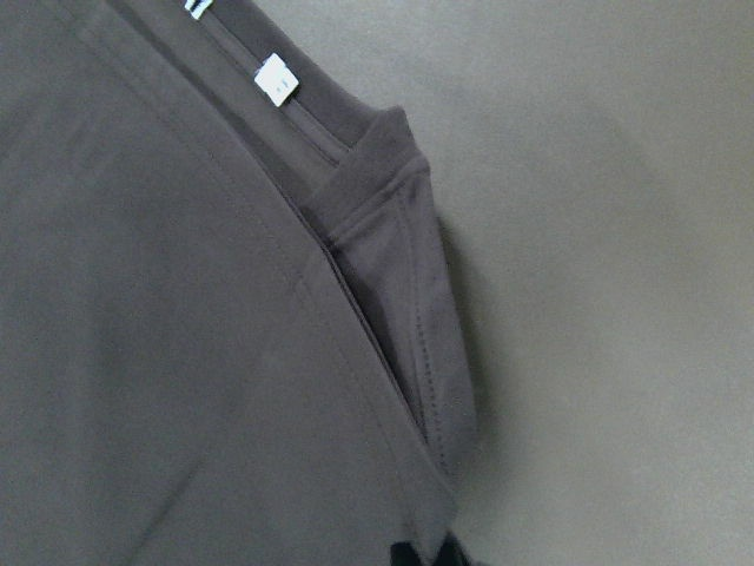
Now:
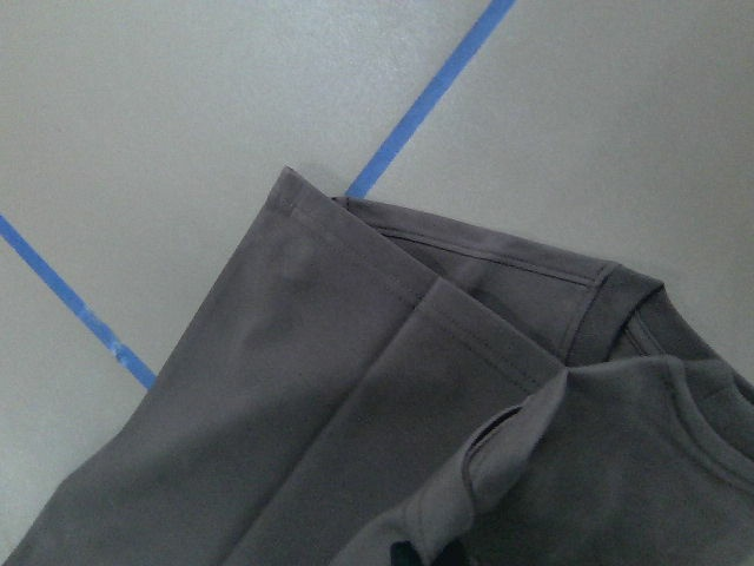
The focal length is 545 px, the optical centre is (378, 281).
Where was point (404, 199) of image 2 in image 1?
out of view
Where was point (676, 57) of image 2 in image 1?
out of view
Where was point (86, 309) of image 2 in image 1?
out of view
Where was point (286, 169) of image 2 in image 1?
out of view
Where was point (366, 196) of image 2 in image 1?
out of view
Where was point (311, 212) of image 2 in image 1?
out of view
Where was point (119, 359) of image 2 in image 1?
out of view
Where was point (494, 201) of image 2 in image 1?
out of view
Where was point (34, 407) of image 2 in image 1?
out of view
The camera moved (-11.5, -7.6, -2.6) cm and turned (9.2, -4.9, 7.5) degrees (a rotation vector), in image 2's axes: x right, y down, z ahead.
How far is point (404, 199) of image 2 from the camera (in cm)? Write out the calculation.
Same point in image 1: out of view, so can't triangulate
Estimated depth ~ 28.0 cm
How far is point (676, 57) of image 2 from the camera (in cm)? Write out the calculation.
Same point in image 1: out of view, so can't triangulate
Estimated depth ~ 25.0 cm
